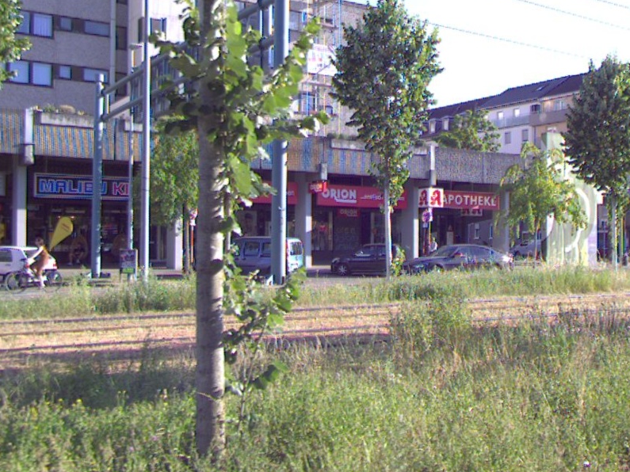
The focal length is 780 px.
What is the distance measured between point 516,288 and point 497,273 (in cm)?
254

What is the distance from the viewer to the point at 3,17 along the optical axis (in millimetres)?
13849

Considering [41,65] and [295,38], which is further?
[41,65]

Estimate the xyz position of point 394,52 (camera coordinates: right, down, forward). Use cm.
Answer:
(193, -426, 1870)

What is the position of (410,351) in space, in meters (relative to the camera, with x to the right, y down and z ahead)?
(1.05, 1.20, 8.47)

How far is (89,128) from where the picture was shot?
34.4m

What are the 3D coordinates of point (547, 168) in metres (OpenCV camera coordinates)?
(12.75, -3.57, 42.15)

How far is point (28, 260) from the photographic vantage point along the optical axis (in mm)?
27342

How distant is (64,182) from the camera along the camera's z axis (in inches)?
1399

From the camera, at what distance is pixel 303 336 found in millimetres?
9838

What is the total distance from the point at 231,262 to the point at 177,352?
4006 millimetres

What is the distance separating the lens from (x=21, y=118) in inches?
1299

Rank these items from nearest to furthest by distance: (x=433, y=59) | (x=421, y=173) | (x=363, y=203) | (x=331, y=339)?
(x=331, y=339) < (x=433, y=59) < (x=421, y=173) < (x=363, y=203)

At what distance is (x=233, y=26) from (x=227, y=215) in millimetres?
1130

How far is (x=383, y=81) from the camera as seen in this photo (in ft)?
61.1

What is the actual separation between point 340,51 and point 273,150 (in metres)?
3.77

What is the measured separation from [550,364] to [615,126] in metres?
19.3

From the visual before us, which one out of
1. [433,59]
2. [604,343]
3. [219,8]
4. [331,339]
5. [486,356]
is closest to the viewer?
[219,8]

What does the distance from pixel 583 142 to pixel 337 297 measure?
43.2 ft

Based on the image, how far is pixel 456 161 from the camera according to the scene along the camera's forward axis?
45.1 meters

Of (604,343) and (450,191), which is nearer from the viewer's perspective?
(604,343)

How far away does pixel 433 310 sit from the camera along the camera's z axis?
877 cm

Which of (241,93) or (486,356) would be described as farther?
(486,356)
